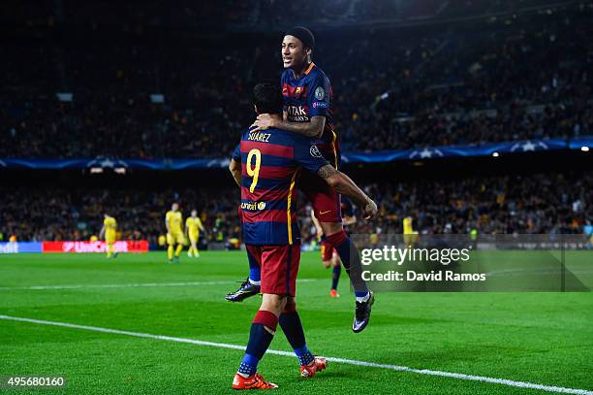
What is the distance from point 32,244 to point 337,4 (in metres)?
26.7

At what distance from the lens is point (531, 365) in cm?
726

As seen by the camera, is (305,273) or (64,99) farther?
(64,99)

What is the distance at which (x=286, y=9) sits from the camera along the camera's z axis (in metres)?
57.2

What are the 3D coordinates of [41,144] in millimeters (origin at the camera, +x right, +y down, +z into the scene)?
(-16191, -3380, 51594)

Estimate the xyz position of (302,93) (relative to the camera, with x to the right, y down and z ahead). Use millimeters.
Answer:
(56, -928, 7281)

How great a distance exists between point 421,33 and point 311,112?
5003 cm

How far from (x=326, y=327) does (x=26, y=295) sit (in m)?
7.57

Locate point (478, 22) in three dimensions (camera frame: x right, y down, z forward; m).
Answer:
(11.86, -11.39, 53.12)

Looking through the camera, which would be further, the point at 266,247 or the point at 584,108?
the point at 584,108

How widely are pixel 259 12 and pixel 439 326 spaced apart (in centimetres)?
4965

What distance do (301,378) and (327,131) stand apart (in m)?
2.29

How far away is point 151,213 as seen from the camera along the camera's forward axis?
2085 inches

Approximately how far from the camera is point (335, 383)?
6.35 metres

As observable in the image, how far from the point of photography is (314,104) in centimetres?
706

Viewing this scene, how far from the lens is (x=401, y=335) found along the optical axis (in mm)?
9594

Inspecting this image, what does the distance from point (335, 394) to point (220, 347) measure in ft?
9.09

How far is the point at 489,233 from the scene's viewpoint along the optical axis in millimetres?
43031

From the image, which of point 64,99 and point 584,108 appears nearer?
point 584,108

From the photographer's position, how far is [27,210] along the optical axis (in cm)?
5147

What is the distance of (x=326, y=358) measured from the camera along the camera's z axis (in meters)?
7.61

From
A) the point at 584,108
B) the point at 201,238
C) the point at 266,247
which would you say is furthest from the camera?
the point at 201,238

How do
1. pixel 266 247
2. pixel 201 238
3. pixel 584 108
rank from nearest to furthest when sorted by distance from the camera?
pixel 266 247 → pixel 584 108 → pixel 201 238
